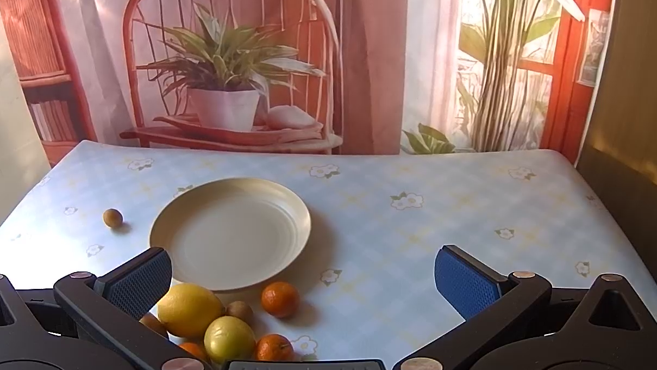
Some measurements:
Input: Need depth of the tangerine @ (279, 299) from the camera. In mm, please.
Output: It's roughly 381 mm from the lens.
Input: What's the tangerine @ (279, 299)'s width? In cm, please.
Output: Approximately 4.0 cm.
